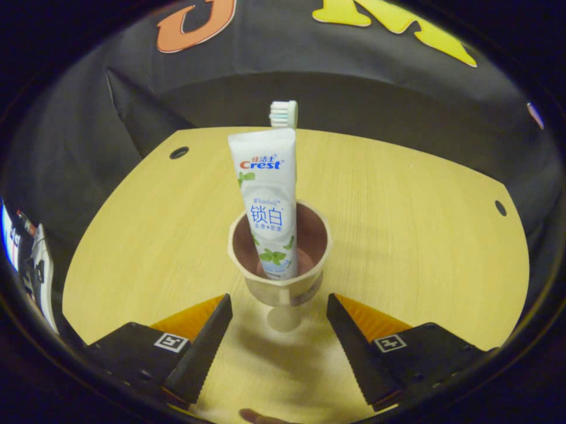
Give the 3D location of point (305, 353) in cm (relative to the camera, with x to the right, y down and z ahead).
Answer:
(2.5, 17.8, 15.3)

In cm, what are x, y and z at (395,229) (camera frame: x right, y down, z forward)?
(16.1, 2.8, 23.4)

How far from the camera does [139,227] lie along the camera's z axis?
0.277m

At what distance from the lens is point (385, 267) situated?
0.674ft

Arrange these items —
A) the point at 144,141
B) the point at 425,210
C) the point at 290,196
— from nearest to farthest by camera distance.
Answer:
1. the point at 290,196
2. the point at 425,210
3. the point at 144,141

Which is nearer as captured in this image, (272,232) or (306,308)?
(272,232)

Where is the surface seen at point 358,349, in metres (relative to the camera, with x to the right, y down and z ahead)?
(0.042, 0.087, 0.072)

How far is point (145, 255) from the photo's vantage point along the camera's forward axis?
0.792ft

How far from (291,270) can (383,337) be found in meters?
0.107

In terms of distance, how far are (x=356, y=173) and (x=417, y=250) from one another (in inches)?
7.03

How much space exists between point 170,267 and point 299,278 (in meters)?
0.213

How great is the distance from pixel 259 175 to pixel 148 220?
29.3cm

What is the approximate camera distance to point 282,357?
0.151m

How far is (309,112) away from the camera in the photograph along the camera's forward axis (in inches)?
14.48

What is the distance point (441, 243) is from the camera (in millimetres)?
208

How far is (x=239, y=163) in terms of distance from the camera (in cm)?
11.4

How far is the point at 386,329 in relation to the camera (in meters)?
0.078

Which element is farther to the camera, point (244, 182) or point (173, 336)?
point (244, 182)

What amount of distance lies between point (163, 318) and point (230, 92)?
1.690ft

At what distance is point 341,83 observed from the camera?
0.904 feet

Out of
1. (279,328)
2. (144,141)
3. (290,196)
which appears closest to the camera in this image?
(290,196)

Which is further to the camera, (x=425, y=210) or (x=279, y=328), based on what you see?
(x=425, y=210)

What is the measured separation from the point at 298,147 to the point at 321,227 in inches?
10.73
